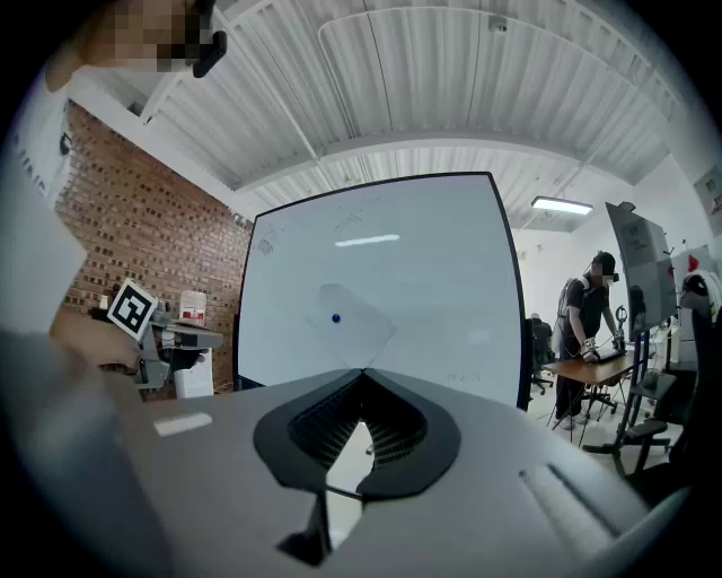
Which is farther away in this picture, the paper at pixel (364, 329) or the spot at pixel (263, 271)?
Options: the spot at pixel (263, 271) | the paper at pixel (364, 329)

the spot at pixel (263, 271)

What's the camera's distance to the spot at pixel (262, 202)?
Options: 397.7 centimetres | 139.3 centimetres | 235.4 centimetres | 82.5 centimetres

235.4 centimetres

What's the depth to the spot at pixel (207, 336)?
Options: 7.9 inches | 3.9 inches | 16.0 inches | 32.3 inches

7.9 inches

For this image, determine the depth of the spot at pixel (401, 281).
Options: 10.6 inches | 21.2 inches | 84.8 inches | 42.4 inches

21.2 inches

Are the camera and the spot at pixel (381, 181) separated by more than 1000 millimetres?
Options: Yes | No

No

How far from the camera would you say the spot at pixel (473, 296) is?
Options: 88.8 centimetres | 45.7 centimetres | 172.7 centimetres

45.7 centimetres

